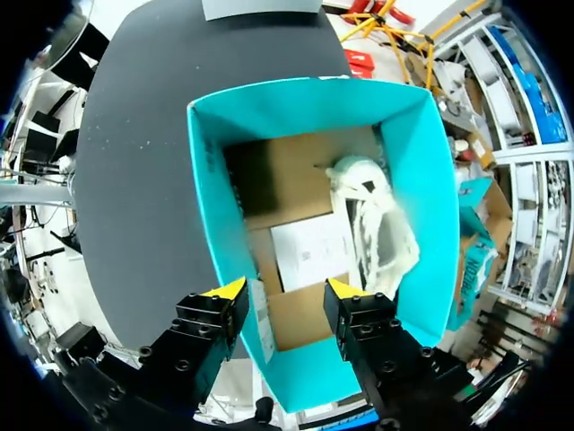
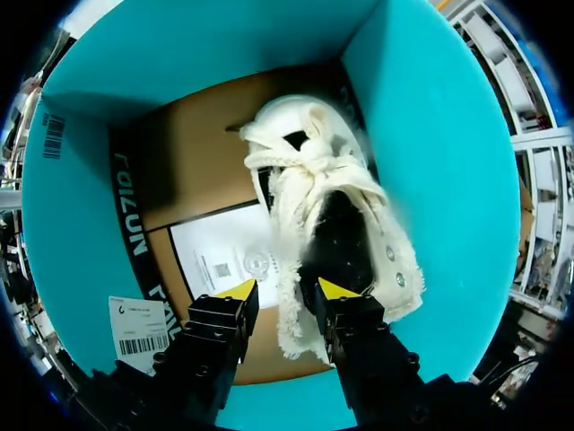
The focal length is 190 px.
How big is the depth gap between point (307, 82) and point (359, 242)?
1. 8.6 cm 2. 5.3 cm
2
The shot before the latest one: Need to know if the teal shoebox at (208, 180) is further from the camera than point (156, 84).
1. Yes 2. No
2
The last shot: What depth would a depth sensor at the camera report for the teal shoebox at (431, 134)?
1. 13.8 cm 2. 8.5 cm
2
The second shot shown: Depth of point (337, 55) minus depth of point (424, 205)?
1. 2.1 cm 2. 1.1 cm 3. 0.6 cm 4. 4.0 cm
4
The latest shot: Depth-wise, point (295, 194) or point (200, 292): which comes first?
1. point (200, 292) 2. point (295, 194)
2
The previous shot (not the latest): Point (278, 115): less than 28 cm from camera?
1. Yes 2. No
1
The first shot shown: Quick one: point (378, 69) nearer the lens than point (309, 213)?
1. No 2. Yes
1
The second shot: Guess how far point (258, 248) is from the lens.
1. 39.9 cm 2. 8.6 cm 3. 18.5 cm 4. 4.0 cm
3
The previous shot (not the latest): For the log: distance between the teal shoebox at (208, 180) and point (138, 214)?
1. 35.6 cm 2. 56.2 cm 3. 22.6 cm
3
